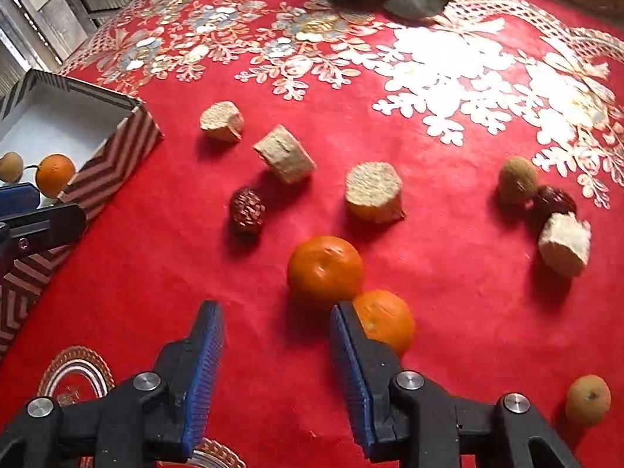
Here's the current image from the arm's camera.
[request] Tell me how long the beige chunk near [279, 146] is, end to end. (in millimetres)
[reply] close to 29 millimetres
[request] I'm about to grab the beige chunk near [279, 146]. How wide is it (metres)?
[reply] Roughly 0.019 metres.
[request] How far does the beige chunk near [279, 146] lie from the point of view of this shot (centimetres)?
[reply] Its depth is about 18.2 centimetres.
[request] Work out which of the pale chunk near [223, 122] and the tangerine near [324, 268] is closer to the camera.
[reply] I'd say the tangerine.
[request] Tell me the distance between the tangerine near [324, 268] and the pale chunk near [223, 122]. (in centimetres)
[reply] Approximately 11.8 centimetres.
